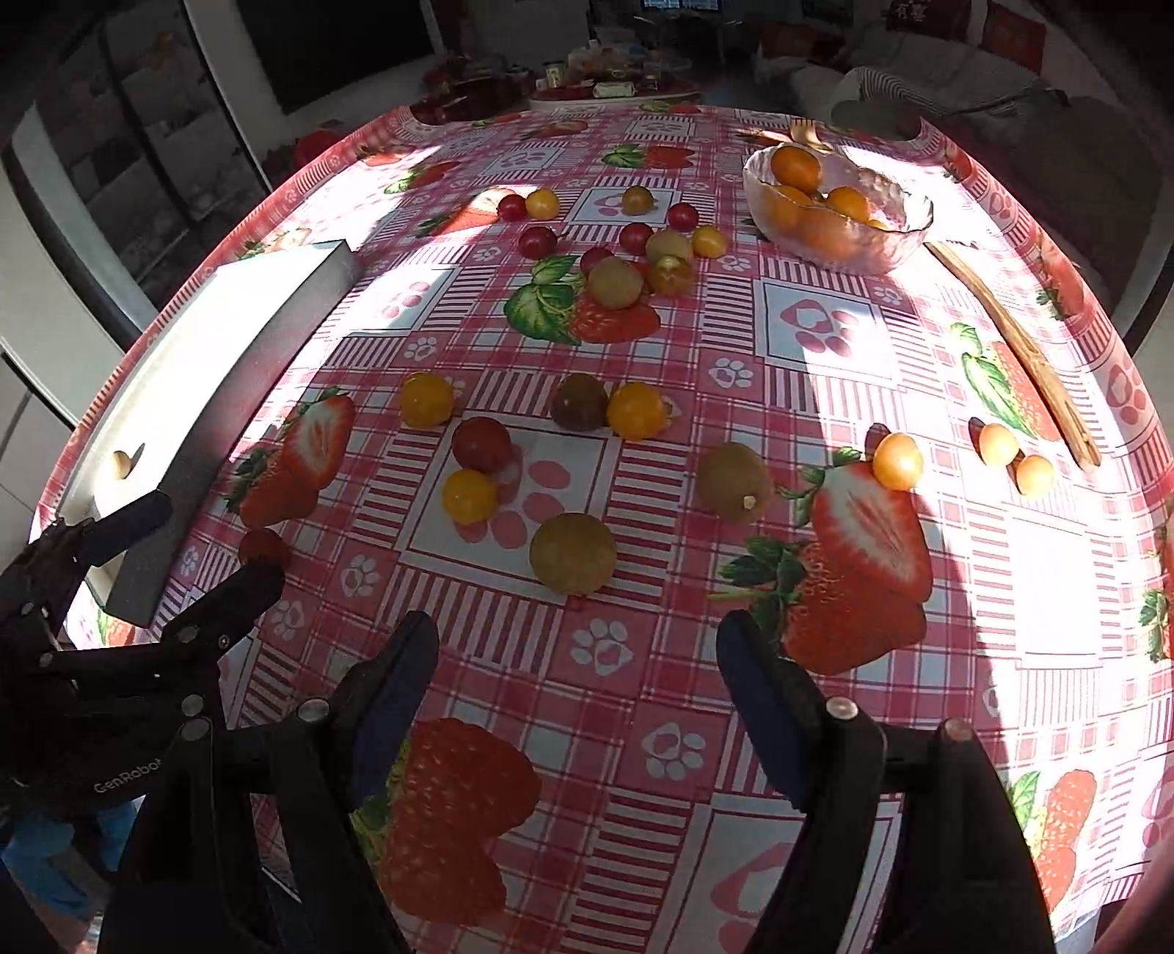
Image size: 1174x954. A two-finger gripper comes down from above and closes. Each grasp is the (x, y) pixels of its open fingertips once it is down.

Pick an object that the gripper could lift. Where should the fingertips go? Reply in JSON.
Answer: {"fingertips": [[430, 478], [539, 476]]}

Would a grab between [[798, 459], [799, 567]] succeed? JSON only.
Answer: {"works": false, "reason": "misses"}

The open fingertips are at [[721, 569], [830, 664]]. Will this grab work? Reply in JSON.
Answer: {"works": false, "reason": "misses"}

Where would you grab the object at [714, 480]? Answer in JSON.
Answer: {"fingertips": [[666, 474], [794, 518]]}

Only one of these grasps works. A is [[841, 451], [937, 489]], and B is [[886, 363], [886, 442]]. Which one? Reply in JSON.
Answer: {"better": "A", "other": "misses"}

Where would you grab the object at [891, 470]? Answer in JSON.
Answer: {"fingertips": [[853, 437], [930, 509]]}

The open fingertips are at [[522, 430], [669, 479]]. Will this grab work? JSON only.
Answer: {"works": false, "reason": "slips"}

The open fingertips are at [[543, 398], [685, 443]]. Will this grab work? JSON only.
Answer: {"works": true}

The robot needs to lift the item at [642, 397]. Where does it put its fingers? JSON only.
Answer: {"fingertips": [[591, 462], [627, 381]]}

